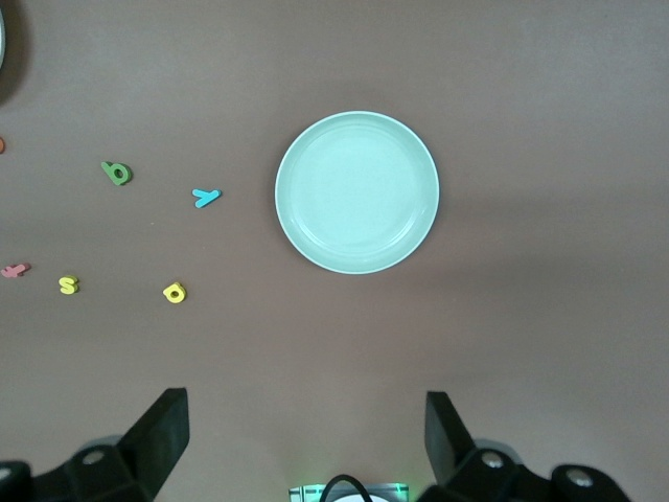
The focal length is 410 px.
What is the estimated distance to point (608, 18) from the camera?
455mm

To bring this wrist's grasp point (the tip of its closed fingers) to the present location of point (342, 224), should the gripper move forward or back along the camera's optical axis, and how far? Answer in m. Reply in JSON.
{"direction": "forward", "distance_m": 0.358}

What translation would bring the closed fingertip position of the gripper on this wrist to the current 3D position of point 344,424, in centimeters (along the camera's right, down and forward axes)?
(2.2, 20.4, 45.8)

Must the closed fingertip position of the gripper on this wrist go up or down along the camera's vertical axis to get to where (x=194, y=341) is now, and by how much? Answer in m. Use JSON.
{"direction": "down", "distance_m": 0.067}

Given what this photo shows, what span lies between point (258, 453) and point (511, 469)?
62.3 centimetres

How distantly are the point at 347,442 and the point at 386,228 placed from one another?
13.80 inches

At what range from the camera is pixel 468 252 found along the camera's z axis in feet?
1.762

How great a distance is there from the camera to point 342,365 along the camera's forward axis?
590 mm

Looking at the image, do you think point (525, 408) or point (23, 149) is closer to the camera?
point (23, 149)

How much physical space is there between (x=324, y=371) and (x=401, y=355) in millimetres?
116

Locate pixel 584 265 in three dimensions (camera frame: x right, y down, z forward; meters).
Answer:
(0.335, 0.017, 0.542)

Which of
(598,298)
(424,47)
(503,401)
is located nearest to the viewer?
(424,47)

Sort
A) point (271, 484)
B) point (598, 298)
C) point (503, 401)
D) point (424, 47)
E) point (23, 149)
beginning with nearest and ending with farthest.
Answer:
point (424, 47) < point (23, 149) < point (598, 298) < point (503, 401) < point (271, 484)

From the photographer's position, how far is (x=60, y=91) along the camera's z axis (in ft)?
1.560

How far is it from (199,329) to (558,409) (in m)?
0.551

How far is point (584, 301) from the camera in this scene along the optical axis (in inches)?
21.98

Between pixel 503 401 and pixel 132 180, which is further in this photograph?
pixel 503 401

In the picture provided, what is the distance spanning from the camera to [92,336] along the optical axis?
1.887ft

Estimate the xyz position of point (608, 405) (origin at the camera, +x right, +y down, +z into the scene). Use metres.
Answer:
(0.413, 0.232, 0.609)

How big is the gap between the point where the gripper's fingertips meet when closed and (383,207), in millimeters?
376

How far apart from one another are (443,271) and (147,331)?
1.387 ft

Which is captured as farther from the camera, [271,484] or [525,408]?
[271,484]

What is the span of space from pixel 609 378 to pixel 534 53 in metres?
0.471

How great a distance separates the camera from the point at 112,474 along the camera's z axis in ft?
0.328

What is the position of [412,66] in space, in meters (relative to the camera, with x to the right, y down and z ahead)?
(0.088, -0.217, 0.469)

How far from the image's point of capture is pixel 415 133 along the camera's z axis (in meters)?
0.492

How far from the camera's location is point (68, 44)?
1.510 ft
